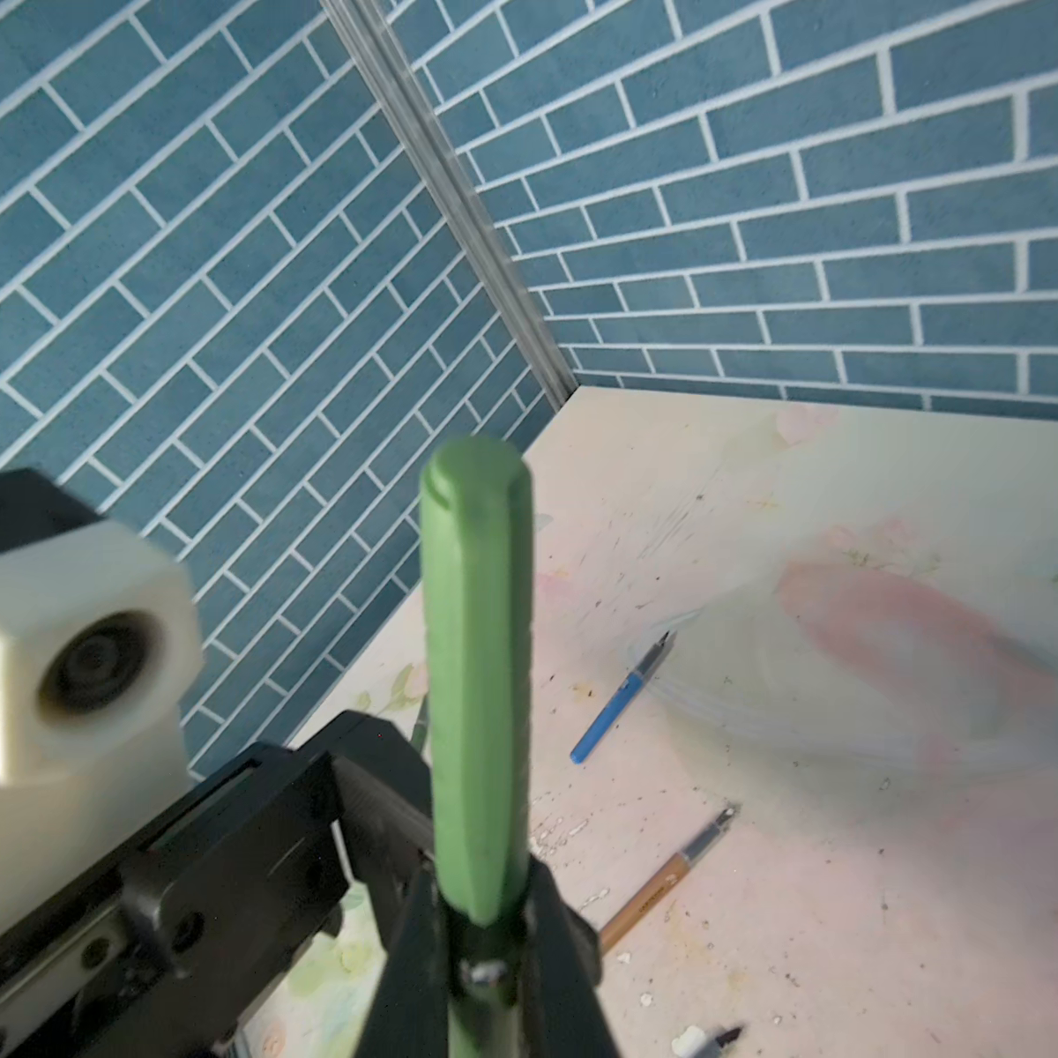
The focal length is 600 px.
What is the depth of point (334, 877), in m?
0.136
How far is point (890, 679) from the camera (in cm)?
38.0
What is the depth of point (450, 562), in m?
0.068
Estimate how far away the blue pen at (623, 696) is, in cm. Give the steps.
True size ≈ 12.6 cm
Opposite edges: (572, 761), (673, 634)
Size in the image = sqrt((673 - 572)^2 + (761 - 634)^2) = 162 px
Distance = focal length * true size / size in the image = 600 * 12.6 / 162 = 46.7 cm
